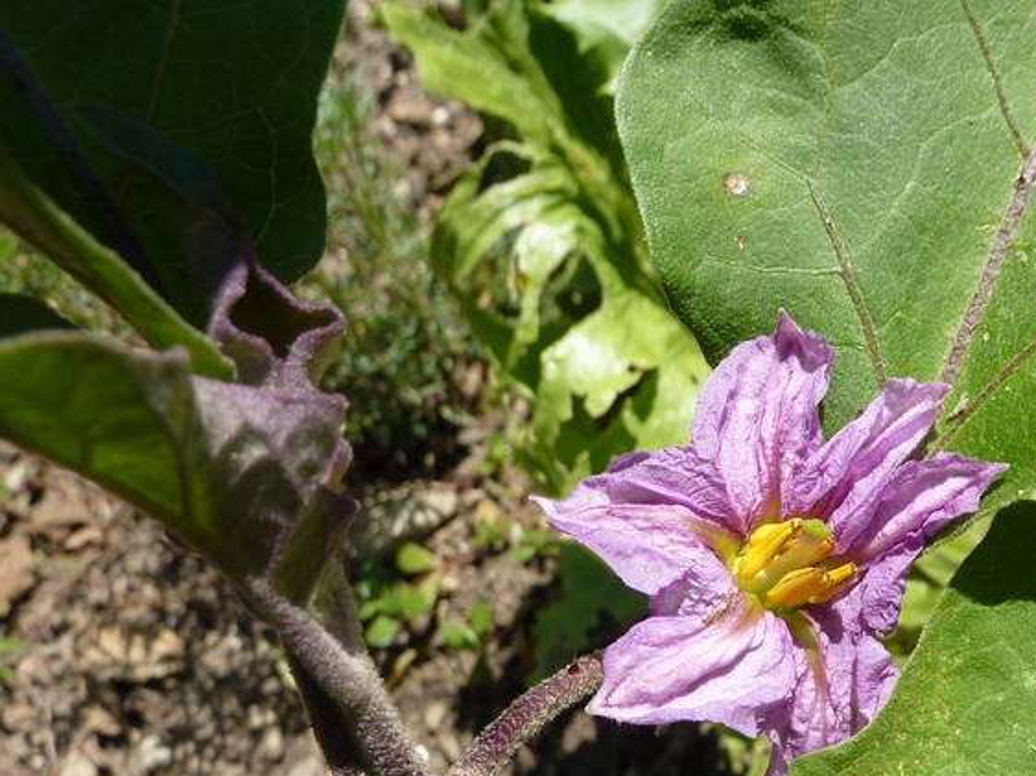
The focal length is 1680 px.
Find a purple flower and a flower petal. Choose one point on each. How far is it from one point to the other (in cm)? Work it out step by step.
Purple flower: pixel (771, 552), depth ≈ 17.2 cm
Flower petal: pixel (762, 417), depth ≈ 16.9 cm
Gap across the image ≈ 1.4 cm
Depth gap = 17.2 − 16.9 = 0.3 cm
Straight-line distance = √(gap across the image² + depth gap²) = √(1.4² + 0.3²) = 1.4 cm
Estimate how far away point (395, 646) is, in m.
0.360
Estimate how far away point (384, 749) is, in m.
0.148
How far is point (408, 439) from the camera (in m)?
0.373
